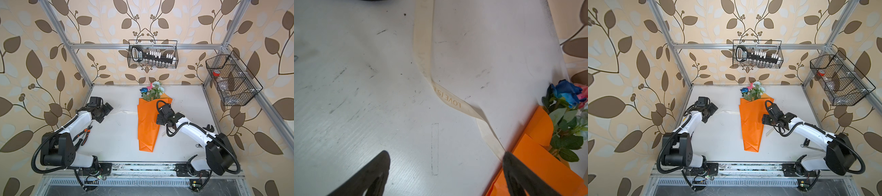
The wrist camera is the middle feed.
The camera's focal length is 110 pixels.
[request] you're the gripper. is the cream ribbon located at (x=449, y=99) less than 22 centimeters from your fingertips?
[reply] yes
